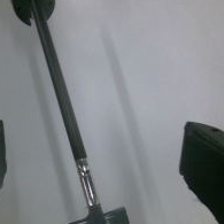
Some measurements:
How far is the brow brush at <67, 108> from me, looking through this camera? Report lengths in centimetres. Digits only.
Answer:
11.2
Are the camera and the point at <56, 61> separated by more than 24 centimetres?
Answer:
No
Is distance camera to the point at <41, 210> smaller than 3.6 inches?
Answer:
No
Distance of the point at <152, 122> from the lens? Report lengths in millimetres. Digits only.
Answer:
180
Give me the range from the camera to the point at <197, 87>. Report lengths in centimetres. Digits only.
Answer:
18.8
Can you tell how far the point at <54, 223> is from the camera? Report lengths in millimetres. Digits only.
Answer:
158
